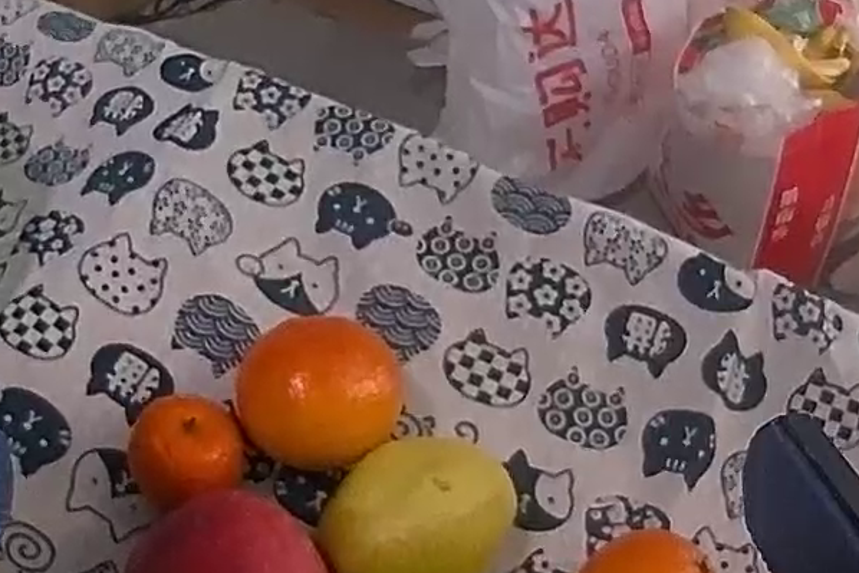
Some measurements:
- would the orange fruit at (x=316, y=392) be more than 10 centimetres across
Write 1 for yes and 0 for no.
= 0
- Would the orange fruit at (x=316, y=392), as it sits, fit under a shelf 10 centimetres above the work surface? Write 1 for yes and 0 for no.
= 1
